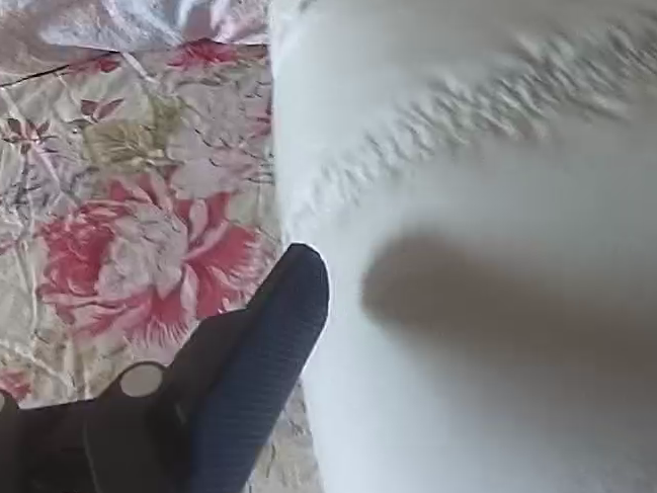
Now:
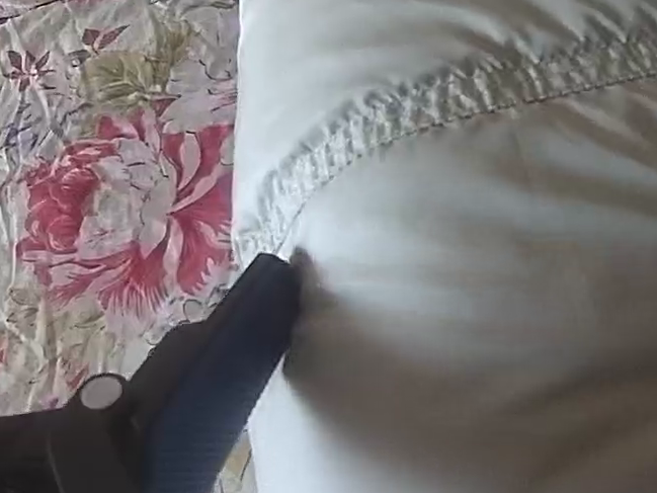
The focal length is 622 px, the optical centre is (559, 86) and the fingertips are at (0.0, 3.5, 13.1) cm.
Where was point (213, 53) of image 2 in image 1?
[206, 122]
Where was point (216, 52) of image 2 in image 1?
[209, 121]
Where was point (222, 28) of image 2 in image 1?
[212, 102]
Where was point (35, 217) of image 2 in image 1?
[55, 266]
